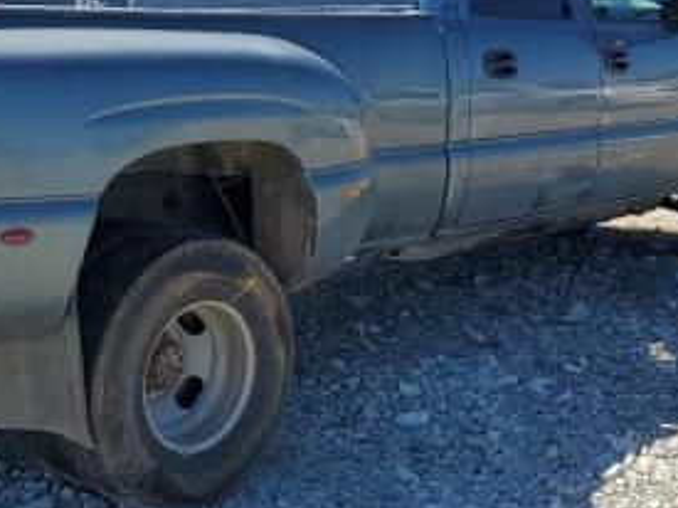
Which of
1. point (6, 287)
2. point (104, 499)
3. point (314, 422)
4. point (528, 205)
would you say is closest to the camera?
point (6, 287)

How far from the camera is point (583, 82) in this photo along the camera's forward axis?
511cm

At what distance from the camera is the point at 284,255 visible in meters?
3.95

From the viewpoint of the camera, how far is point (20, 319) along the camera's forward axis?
3.04 metres

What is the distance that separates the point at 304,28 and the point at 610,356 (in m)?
1.95

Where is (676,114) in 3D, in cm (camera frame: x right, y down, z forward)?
(151, -63, 579)

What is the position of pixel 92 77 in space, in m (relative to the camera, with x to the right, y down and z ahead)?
(-0.62, -0.45, 3.08)

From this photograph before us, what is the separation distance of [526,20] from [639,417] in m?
1.57

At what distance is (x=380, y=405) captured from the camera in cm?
438

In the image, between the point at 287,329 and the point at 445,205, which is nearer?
the point at 287,329

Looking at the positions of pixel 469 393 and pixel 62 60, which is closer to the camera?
pixel 62 60

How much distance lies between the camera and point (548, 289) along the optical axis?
233 inches

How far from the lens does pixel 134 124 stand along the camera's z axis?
10.4ft

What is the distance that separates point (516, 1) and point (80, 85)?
2386 mm

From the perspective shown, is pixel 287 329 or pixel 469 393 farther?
pixel 469 393

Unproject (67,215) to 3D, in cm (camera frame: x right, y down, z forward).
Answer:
(-67, -9, 303)

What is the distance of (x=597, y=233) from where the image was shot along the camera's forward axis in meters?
7.23

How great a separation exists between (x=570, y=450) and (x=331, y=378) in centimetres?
93

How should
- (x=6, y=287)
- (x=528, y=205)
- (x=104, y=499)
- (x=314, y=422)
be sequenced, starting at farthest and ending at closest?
(x=528, y=205) → (x=314, y=422) → (x=104, y=499) → (x=6, y=287)

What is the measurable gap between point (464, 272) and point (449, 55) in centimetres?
188

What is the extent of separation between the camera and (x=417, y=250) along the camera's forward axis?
463 centimetres

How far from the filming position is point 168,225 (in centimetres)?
369

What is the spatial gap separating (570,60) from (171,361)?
7.49 feet
